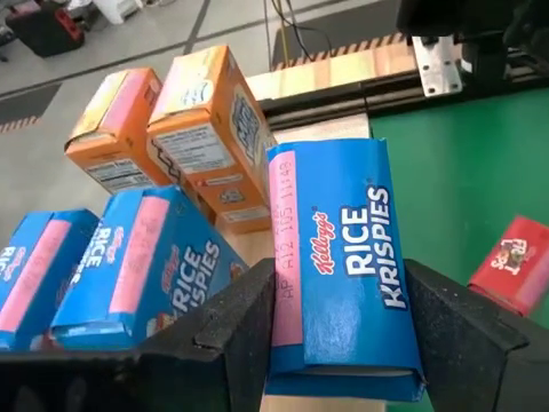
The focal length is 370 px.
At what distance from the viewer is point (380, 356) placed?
0.080m

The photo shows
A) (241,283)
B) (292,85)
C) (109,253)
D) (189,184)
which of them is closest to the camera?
(241,283)

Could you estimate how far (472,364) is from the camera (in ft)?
0.212

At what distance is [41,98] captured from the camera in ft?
10.139

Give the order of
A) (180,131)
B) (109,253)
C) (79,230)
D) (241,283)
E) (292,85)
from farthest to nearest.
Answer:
(292,85) > (180,131) > (79,230) > (109,253) > (241,283)

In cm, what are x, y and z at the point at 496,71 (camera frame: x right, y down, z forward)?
(29.3, -17.7, 46.3)

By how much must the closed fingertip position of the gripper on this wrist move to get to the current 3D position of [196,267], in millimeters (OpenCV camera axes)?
(-58, 10, 79)

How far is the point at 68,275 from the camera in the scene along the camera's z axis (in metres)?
0.185

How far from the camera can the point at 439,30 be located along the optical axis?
19.6 cm

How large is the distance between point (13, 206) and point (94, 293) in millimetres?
2638

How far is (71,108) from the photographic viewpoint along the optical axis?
9.274 feet

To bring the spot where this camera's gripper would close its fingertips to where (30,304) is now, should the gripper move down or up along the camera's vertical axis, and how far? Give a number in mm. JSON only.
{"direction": "down", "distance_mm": 23}

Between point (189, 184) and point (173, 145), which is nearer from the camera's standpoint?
point (173, 145)

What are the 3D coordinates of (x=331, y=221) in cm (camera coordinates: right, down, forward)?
(1.5, 0.4, 9.7)

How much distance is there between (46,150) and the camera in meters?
2.588

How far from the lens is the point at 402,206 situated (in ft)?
1.441

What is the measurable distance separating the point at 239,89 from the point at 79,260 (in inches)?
5.65

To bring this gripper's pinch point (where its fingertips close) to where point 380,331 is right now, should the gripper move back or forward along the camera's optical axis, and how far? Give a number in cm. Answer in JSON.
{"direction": "back", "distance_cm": 2.5}

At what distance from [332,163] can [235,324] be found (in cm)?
5.7

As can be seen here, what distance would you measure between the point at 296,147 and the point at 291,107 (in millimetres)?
511

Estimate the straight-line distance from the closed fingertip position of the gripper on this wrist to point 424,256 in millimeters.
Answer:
321

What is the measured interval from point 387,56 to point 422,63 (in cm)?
8.1

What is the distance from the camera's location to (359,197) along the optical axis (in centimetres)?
10.0

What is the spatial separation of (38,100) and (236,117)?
3510 mm

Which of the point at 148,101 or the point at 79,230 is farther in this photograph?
the point at 148,101

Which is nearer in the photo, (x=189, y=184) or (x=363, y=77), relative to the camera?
(x=189, y=184)

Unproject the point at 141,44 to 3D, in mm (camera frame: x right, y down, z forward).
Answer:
(-1068, -1306, 3081)
